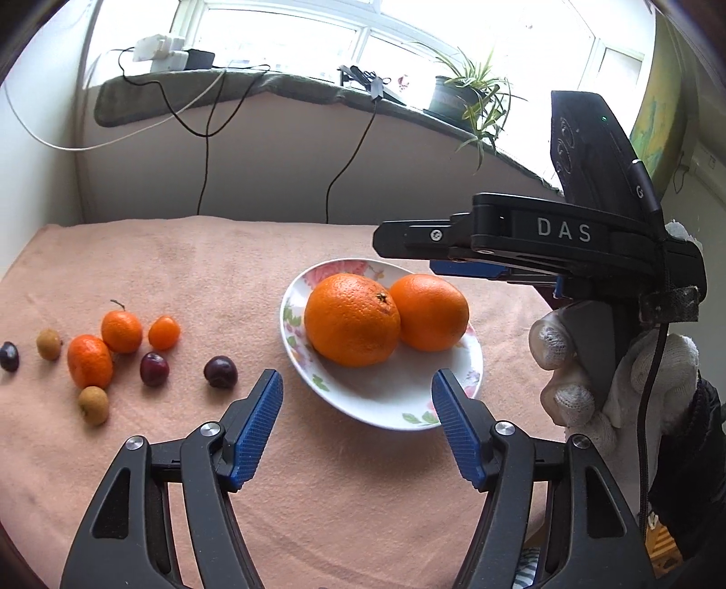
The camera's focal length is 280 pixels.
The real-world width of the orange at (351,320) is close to 7 centimeters.
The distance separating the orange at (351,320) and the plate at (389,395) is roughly 7 centimeters.
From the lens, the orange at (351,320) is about 18 centimeters away.
